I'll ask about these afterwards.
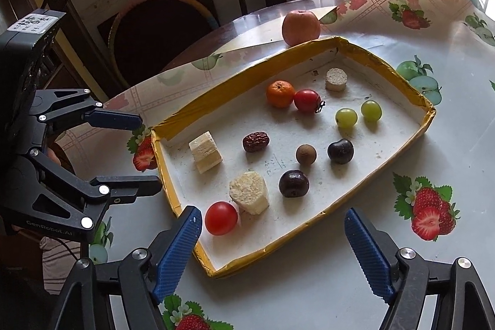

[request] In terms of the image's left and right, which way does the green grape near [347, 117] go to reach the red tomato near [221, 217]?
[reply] left
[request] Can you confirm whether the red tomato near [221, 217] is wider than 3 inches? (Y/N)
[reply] N
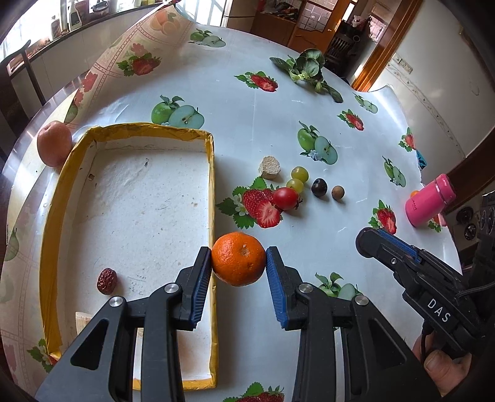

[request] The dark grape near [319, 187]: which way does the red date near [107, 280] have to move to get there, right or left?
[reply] right
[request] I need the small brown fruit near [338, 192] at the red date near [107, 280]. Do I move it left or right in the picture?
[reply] left
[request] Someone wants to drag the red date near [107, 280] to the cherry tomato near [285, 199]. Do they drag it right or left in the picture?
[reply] right
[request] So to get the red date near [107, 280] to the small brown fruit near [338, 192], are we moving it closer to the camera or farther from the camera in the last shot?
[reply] farther
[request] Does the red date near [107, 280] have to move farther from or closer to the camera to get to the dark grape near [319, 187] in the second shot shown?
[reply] farther
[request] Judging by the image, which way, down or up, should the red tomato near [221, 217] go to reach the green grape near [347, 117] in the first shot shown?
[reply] up
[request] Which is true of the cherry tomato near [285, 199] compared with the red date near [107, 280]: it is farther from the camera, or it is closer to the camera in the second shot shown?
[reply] farther
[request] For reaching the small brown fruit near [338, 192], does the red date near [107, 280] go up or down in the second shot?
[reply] up
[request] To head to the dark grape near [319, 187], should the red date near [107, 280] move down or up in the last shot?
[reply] up
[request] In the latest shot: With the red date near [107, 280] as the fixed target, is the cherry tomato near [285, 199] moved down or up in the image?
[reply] down
